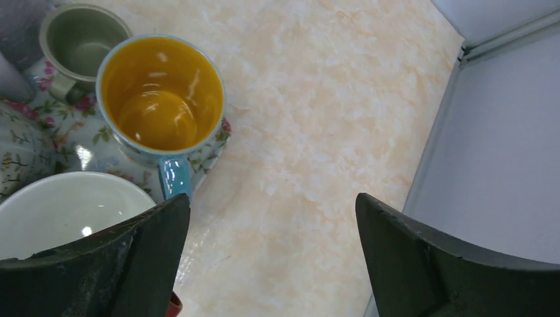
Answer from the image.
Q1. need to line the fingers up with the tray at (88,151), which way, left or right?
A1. Left

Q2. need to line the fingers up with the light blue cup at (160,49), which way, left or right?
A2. Left

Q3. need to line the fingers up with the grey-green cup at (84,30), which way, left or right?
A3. Left

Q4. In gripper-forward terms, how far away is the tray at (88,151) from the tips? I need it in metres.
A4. 0.100 metres

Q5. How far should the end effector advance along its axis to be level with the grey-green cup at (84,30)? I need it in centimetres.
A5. 16.8 centimetres

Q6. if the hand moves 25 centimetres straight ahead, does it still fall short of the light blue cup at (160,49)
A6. No

